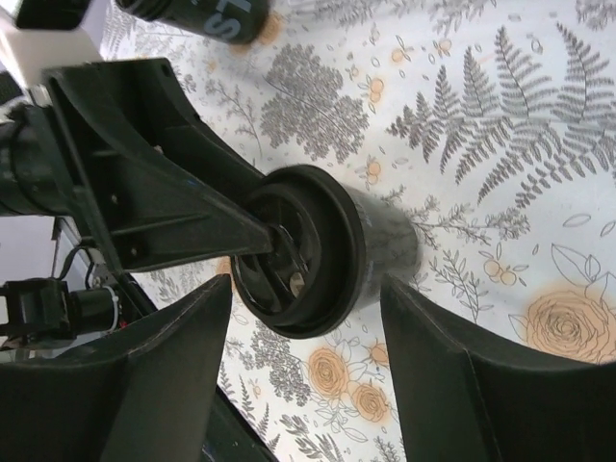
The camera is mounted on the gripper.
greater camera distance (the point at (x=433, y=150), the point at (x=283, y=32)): point at (x=283, y=32)
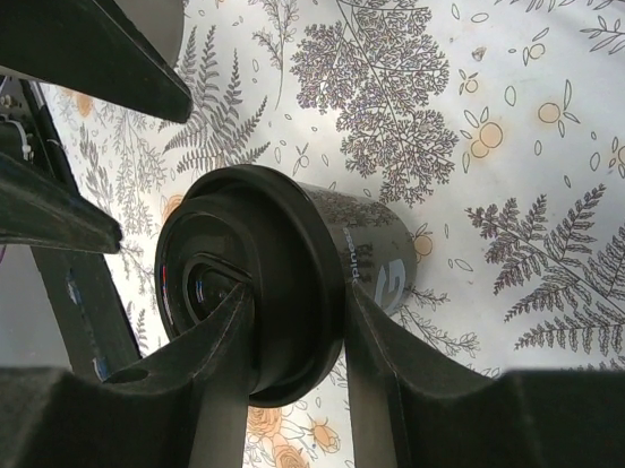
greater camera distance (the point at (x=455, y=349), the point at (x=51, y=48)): point at (x=455, y=349)
